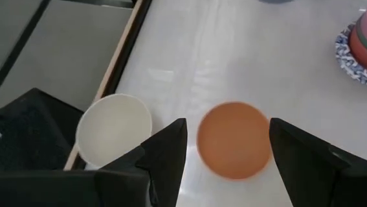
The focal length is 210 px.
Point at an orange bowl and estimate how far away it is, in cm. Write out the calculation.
Position in the image: (234, 138)
Edge pixels: (230, 101), (236, 179)
Size in pixels = sqrt((236 - 230)^2 + (179 - 101)^2) = 78 px
True size: about 16.5 cm
Depth = focal length * true size / size in pixels = 210 * 16.5 / 78 = 44.4 cm
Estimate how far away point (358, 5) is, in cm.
62.3
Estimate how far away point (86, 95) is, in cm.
141.8
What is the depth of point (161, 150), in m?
0.070
